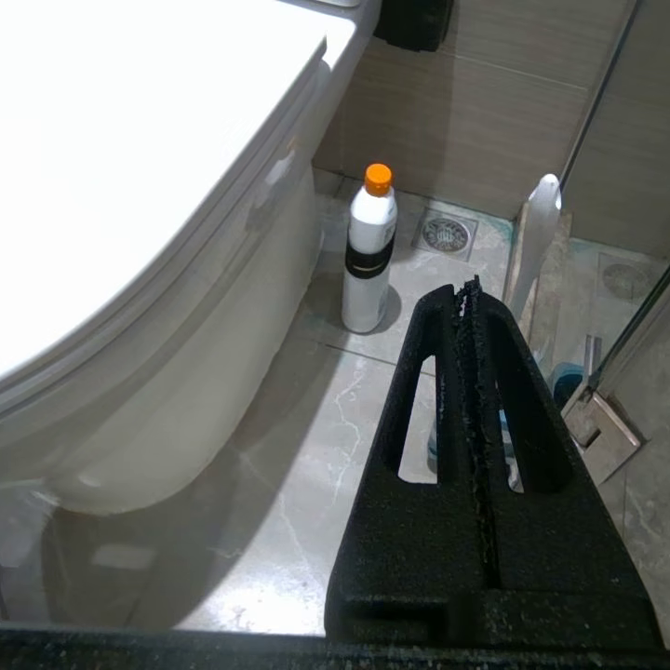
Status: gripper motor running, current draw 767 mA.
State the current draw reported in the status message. The reported current draw is 767 mA.
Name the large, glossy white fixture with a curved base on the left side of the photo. A toilet
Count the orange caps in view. One
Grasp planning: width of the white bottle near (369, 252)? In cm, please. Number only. 5.8
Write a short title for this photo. Gripper Over a Bathroom Floor
